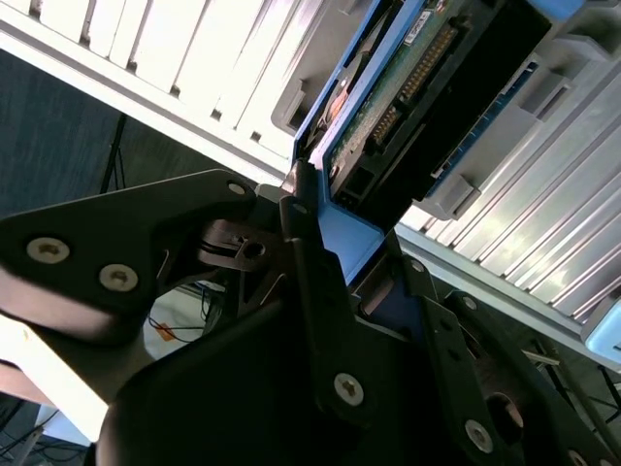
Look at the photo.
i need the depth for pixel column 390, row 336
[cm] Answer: 9.1
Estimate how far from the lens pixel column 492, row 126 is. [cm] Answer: 34.0
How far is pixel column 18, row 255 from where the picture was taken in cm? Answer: 6.3
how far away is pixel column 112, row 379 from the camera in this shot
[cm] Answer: 6.3
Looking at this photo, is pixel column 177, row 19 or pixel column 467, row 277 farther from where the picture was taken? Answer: pixel column 467, row 277
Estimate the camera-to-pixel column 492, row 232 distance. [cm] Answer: 40.6
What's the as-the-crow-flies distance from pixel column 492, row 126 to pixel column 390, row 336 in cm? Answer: 31.1
